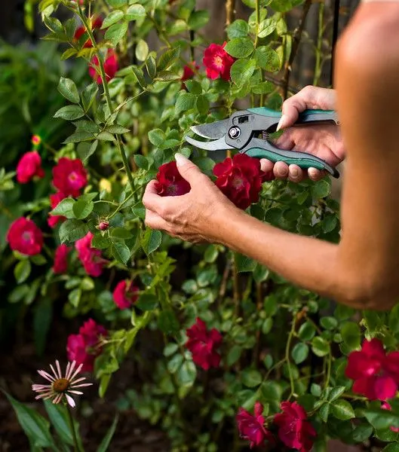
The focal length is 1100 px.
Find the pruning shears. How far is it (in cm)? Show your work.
Position in the image: (262, 126)
Opposite edges: (186, 135), (337, 123)
Span in the image = √((337 - 186)² + (135 - 123)²) = 151 px
Real span ≈ 20.1 cm
Depth = focal length × real span / span in the image = 1100 × 20.1 / 151 = 146.4 cm
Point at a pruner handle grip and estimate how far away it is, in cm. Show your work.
Position in the image: (290, 157)
Opposite edges: (248, 148), (339, 172)
Span in the image = √((339 - 248)² + (172 - 148)²) = 94 px
Real span ≈ 12.2 cm
Depth = focal length × real span / span in the image = 1100 × 12.2 / 94 = 142.8 cm
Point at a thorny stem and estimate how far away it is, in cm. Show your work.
Position in the image: (107, 96)
Opposite edges: (78, 4), (133, 190)
Span in the image = √((133 - 78)² + (190 - 4)²) = 194 px
Real span ≈ 27.0 cm
Depth = focal length × real span / span in the image = 1100 × 27.0 / 194 = 153.1 cm
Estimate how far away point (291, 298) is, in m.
1.796
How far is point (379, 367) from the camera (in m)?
1.459
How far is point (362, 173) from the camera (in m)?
1.118
